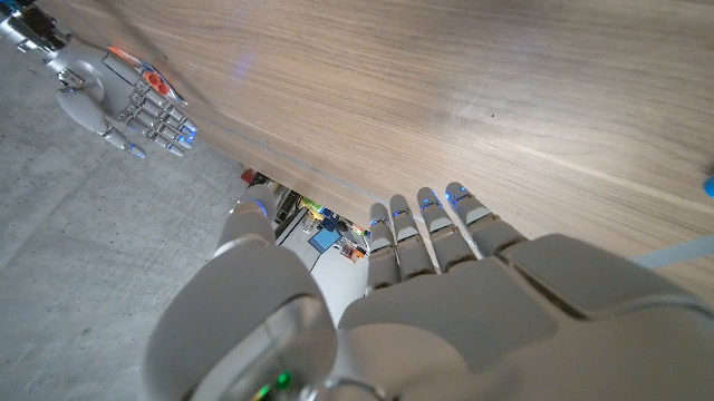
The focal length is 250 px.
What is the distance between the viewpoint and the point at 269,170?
24.08 inches
